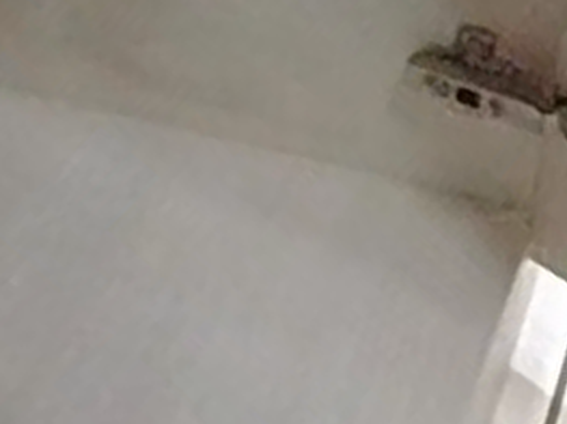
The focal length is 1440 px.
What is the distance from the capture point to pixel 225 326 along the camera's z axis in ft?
2.12

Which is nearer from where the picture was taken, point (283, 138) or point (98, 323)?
point (98, 323)

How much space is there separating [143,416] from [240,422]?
0.04 metres

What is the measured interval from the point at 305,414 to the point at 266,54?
18.9cm

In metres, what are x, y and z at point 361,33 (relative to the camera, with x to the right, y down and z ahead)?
(0.036, -0.084, 0.673)

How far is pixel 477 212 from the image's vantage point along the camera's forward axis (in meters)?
0.70

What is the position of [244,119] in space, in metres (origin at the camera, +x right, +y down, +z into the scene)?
(-0.019, -0.047, 0.737)

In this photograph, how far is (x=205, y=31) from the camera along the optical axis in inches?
28.04

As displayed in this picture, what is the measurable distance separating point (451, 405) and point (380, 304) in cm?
6.2

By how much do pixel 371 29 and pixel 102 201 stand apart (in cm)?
15.0

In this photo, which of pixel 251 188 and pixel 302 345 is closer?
pixel 302 345

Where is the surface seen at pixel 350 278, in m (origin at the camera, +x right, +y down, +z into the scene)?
(0.031, 0.032, 0.680)

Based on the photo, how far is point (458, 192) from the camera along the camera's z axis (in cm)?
70.3

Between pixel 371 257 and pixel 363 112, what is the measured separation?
7.2cm

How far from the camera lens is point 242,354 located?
634 millimetres

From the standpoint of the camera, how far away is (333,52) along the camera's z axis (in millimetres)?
688

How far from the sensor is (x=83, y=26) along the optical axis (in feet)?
2.41

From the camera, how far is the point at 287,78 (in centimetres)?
71.1

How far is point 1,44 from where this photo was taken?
2.472 ft

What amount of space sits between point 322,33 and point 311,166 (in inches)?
3.01

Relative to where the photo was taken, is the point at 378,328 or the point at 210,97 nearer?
the point at 378,328
